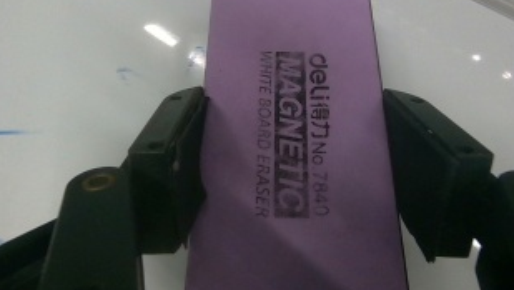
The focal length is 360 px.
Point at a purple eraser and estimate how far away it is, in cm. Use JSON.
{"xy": [296, 235], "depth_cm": 7.6}
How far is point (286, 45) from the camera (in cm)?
9.2
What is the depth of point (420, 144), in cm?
7.2
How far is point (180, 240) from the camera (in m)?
0.073
